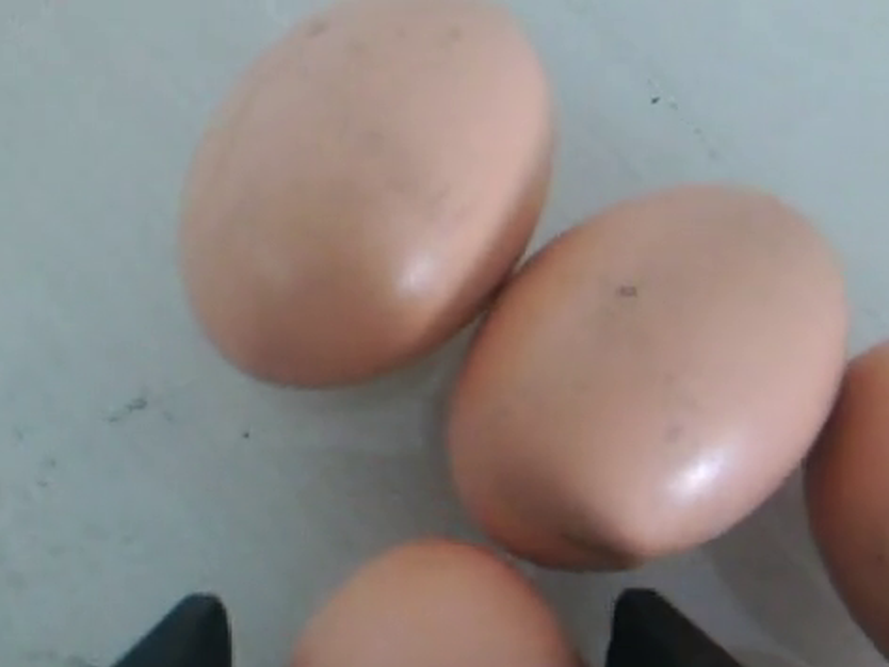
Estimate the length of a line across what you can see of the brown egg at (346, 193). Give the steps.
Actual size ≈ 4.4 cm
Edges: (187, 193), (545, 193)
Size in the image = 545 − 187 = 358 px
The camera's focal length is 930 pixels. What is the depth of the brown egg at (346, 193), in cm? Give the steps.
Distance from the camera = focal length × actual size ÷ size in the image = 930 × 4.4 ÷ 358 = 11.4 cm
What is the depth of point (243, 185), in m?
0.11
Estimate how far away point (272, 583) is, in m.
0.14
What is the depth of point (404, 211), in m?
0.11
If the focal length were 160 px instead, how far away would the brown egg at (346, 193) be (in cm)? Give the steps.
Distance from the camera = focal length × actual size ÷ size in the image = 160 × 4.4 ÷ 358 = 2.0 cm
